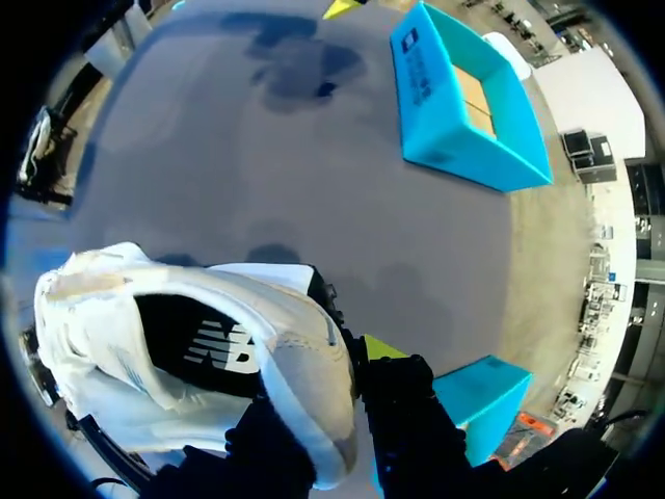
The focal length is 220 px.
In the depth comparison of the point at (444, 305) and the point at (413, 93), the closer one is the point at (413, 93).
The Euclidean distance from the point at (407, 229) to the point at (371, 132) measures 164 millimeters.
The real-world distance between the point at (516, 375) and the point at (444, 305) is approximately 254 millimeters.
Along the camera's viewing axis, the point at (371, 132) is 304 millimeters out.
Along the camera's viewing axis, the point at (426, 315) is 349 millimeters out.
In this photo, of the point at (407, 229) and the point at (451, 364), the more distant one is the point at (451, 364).
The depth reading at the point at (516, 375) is 304 millimeters.
